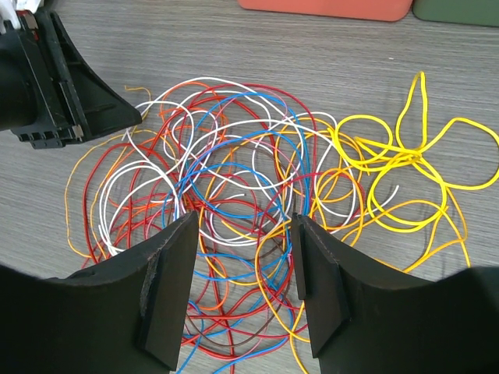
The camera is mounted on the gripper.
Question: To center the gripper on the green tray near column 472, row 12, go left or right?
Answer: right

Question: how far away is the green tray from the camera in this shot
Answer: 264 mm

